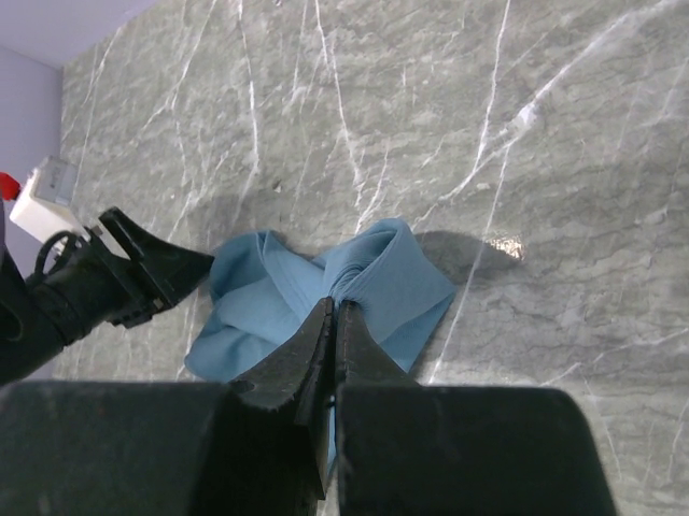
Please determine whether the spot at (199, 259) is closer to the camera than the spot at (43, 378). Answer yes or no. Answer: yes
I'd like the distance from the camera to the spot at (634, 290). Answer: 25.1 cm
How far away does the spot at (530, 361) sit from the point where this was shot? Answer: 28.1 cm
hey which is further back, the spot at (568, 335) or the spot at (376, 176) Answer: the spot at (376, 176)
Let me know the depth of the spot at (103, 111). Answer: 62.6 cm
